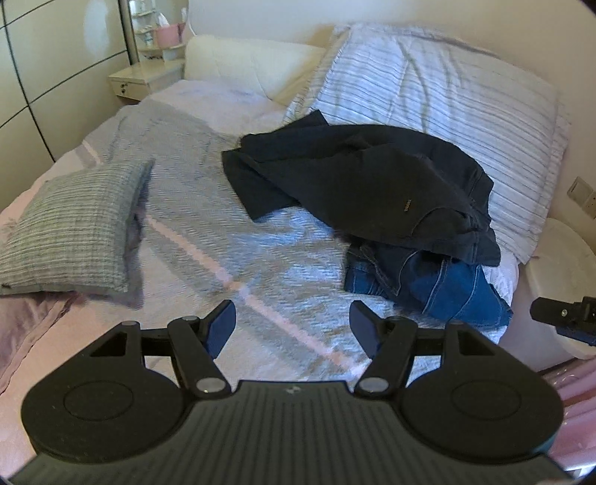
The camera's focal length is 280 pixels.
Distance of point column 236, row 275 from the lens, in centimeters? A rough figure will do.
=> 51 cm
Depth of point column 339, row 200 minus depth of point column 308, row 333, in centimeters? A rough figure will do.
=> 7 cm
Determine whether point column 493, row 115 is located at a distance greater than 90 cm from the camera. Write 1 for yes and 0 for no.
=> 0
From this vantage point, how far off is point column 467, row 275, in centimeters? A rough figure will do.
=> 35 cm
What is the Euclidean distance between point column 178, row 310 and point column 467, row 275, in centimeters? A rough figure will do.
=> 48 cm
I want to know how far point column 493, row 115 is from point column 308, row 333. Give it in centimeters. A rough figure will do.
=> 64 cm
I want to know how far point column 236, row 275 is from point column 339, row 200. Give it in centimeters. A rough figure will do.
=> 24 cm
